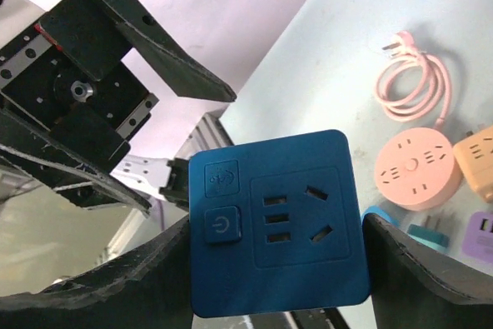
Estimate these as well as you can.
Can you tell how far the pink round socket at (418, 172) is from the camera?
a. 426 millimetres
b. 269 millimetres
a
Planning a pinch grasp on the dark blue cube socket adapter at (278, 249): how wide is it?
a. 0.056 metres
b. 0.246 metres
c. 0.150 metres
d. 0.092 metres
a
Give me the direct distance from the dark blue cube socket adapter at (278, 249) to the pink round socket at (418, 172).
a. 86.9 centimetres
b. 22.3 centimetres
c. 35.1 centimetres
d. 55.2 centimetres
c
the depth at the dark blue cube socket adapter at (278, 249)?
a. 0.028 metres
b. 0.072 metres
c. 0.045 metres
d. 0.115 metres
d
